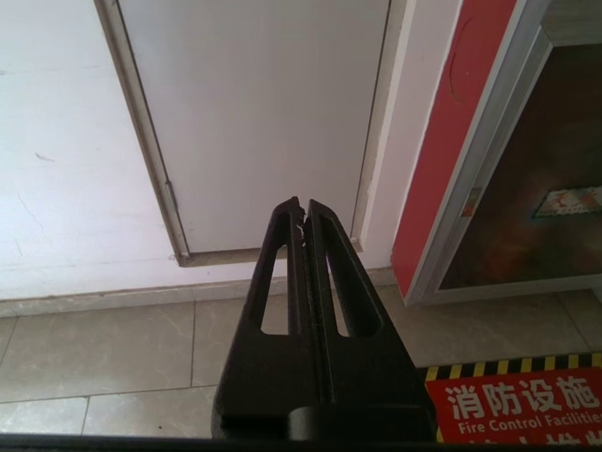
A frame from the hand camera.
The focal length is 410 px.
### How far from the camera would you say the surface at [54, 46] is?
Around 28.6 in

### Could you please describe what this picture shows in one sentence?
A black gripper points towards a pale panel set in a white wall above a tiled floor, with a red fire control facilities sign at the lower right and a metal-framed cabinet or door beside a red strip on the right.

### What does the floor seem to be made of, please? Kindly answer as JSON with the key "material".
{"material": "stone or ceramic tile"}

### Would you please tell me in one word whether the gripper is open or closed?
Closed

